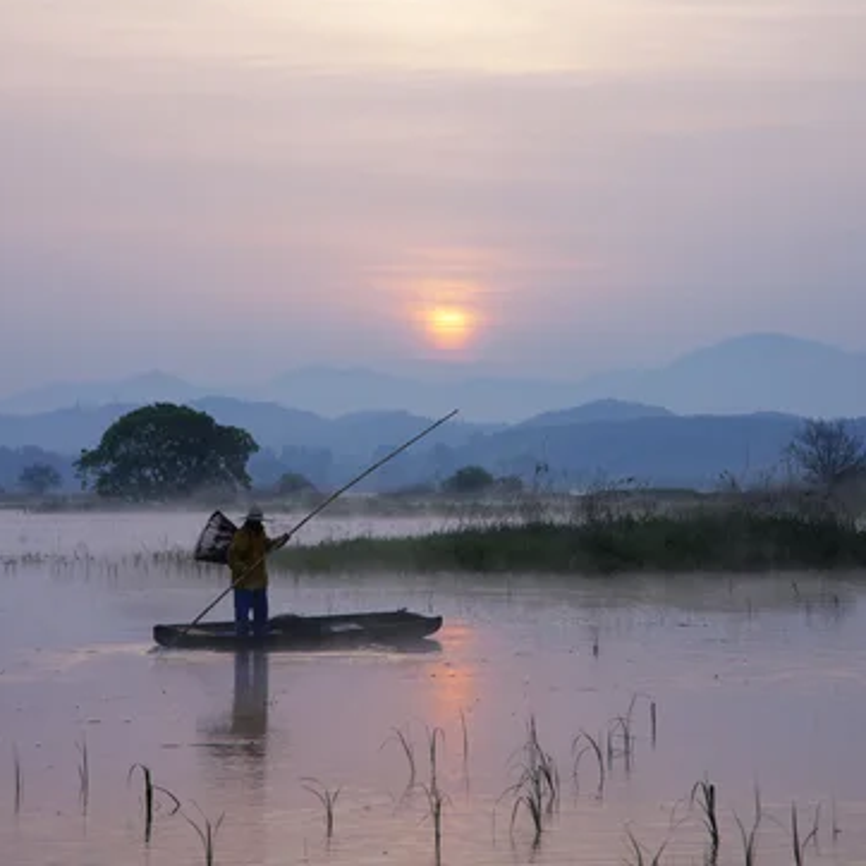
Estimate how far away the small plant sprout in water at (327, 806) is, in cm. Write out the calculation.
Opposite edges: (306, 778), (332, 838)
Physical span: about 41.5 cm
Apparent span = sqrt((332 - 306)^2 + (838 - 778)^2) = 65 px
Focal length: about 1970 px
Distance = focal length * physical span / apparent span = 1970 * 41.5 / 65 = 1257.8 cm
